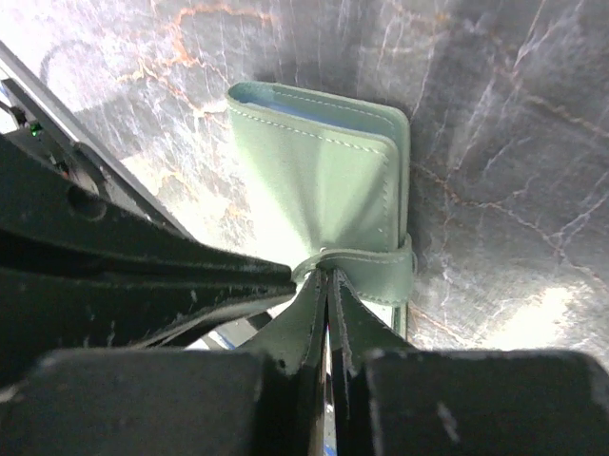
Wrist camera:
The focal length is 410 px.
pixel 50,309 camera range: 7 centimetres
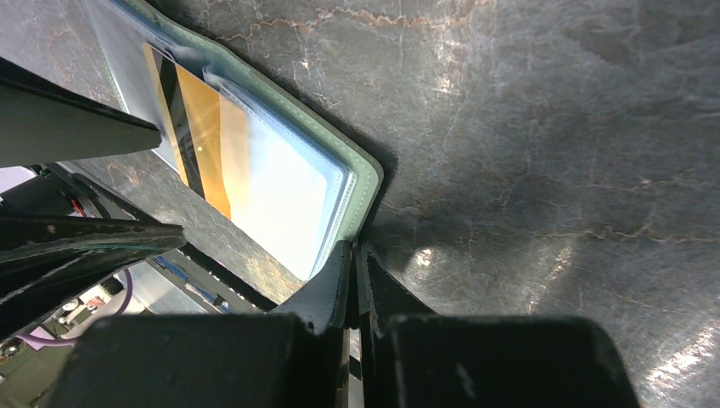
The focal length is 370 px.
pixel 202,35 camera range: 13 centimetres
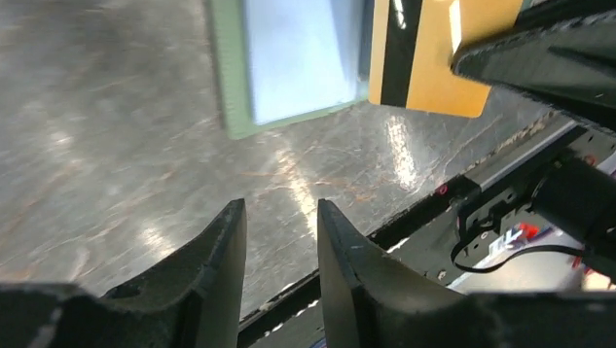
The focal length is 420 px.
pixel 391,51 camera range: 18 centimetres
